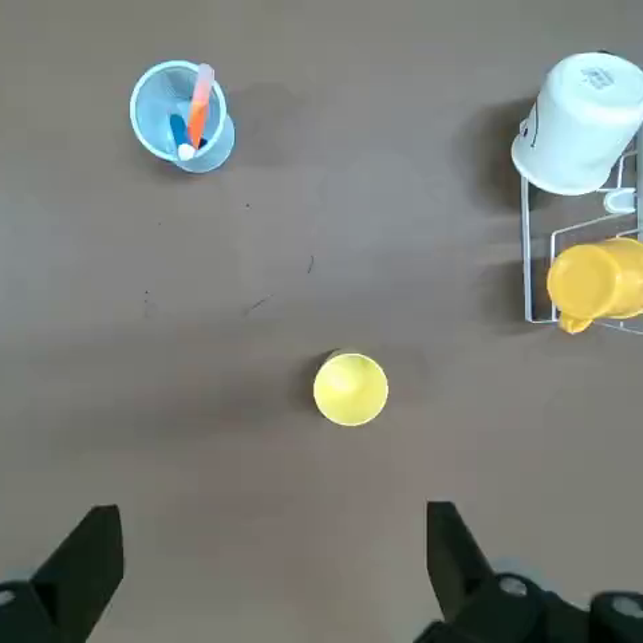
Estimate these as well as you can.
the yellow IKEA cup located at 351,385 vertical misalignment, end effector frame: 54 millimeters down
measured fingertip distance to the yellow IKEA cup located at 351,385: 391 millimeters
